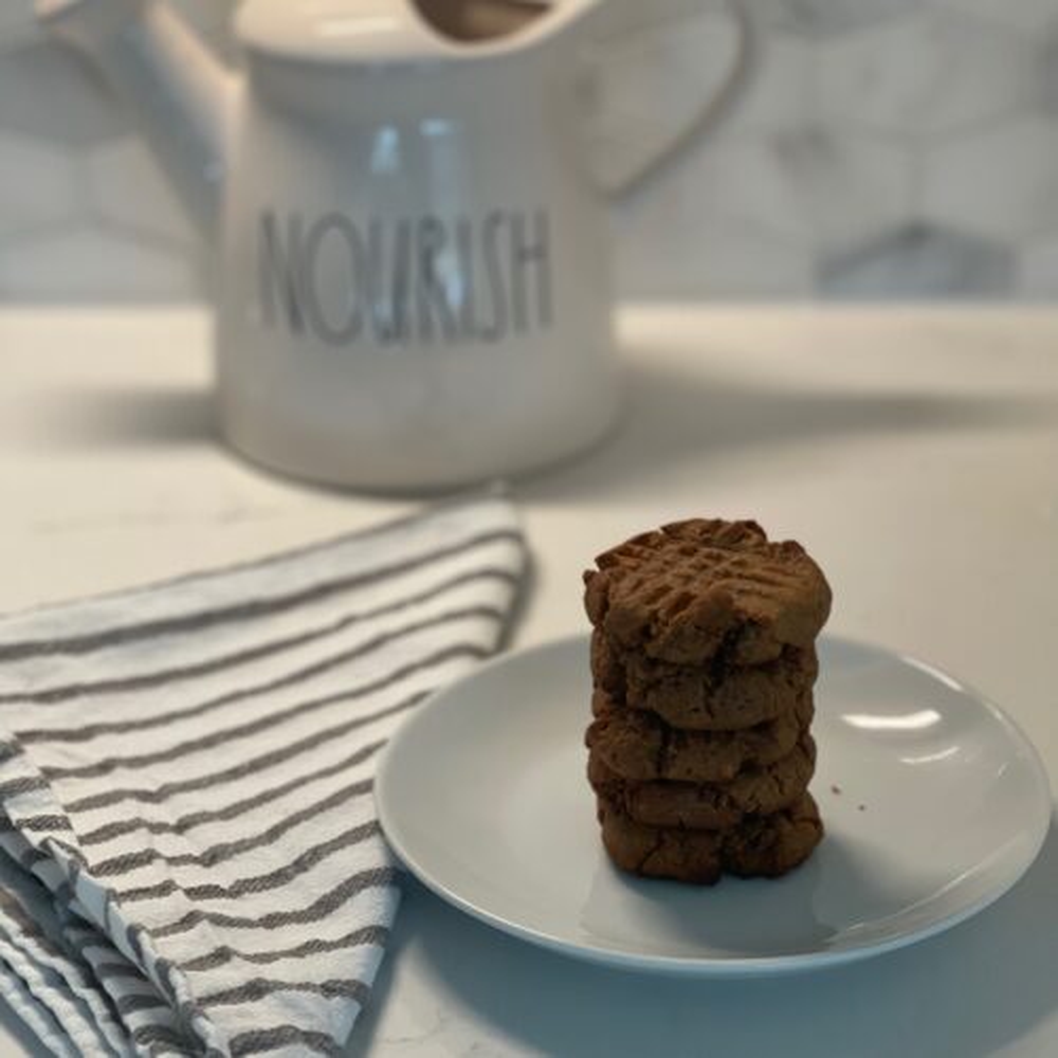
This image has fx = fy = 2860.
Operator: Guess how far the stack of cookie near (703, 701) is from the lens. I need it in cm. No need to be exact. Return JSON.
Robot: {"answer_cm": 74}
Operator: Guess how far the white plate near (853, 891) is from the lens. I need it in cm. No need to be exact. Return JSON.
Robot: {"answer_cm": 76}
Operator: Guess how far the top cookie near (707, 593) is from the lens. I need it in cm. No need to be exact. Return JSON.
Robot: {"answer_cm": 74}
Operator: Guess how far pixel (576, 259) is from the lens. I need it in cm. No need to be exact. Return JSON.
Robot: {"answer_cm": 101}
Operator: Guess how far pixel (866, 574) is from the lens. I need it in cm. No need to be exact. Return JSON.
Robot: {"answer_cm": 95}
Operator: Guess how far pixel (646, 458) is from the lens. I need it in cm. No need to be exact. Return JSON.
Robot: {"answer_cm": 105}
